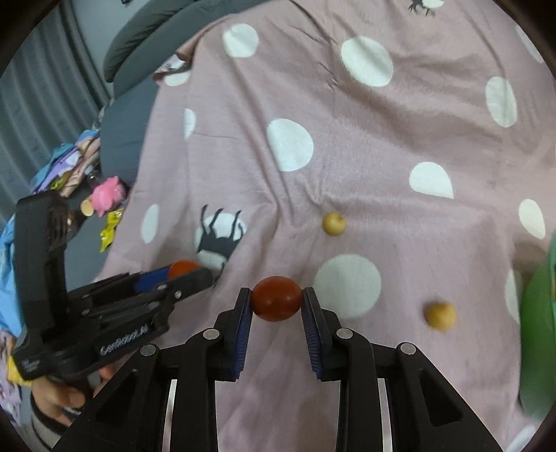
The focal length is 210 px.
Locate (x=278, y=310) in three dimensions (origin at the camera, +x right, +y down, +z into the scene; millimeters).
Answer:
(1, 38, 106)

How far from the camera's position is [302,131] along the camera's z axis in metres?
0.25

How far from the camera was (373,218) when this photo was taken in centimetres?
23.0

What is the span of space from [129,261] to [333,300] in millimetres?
349

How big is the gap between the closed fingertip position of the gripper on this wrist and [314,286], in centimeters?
9.0

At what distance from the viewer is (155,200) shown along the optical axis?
338 millimetres

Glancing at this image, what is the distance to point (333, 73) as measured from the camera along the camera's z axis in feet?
0.67

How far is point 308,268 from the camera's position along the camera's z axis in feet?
0.75

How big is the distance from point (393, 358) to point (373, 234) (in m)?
0.19

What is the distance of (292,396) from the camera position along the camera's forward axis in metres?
0.14

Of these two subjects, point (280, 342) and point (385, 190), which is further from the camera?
point (385, 190)

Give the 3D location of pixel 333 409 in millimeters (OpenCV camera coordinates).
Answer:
(44, 135, 122)

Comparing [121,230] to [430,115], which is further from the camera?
[121,230]

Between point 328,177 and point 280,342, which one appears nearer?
point 280,342

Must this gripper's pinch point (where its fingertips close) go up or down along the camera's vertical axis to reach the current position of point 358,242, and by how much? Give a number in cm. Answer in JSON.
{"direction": "up", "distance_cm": 2.9}

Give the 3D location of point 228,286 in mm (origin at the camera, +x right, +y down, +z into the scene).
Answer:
(-47, 49, 201)

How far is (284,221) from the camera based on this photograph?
270 millimetres

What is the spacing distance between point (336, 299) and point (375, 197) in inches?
4.85

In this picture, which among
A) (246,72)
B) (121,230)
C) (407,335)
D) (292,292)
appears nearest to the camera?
(292,292)

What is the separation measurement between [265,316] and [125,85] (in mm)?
890

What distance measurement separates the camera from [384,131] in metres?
0.23

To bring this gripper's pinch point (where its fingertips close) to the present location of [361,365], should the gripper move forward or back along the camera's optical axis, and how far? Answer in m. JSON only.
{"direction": "back", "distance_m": 0.073}

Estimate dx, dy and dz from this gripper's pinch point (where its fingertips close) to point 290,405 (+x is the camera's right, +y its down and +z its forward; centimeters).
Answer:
(0.9, 9.8, 0.2)

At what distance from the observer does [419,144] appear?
0.21m

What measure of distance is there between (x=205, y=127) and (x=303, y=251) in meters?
0.22

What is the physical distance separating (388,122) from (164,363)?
0.31 m

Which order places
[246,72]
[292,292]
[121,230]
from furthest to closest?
[121,230]
[246,72]
[292,292]
